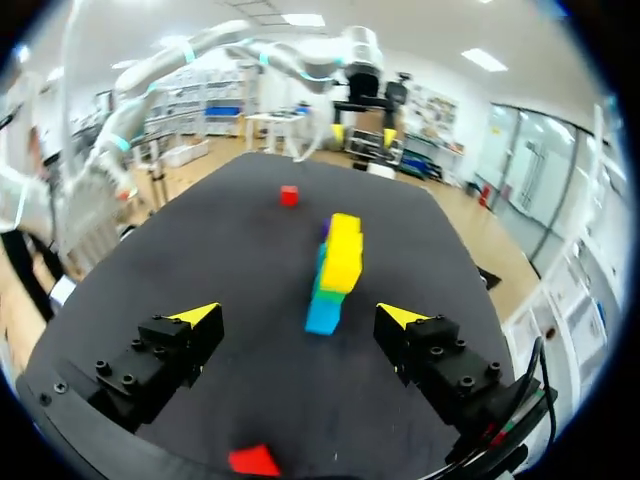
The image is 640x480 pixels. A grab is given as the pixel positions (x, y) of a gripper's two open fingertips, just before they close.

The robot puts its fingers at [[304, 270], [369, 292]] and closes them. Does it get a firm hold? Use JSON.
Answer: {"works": true}

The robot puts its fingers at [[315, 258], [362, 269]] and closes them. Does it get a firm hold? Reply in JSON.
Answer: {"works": true}

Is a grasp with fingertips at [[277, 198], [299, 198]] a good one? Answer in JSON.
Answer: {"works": true}

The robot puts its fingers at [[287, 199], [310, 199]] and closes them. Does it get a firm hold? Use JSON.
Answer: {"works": false, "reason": "finger_hits_object"}

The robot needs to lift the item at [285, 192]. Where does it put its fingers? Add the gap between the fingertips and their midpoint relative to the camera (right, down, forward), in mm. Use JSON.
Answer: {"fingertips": [[276, 199], [300, 199]], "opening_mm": 49, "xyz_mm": [-36, -70, 436]}

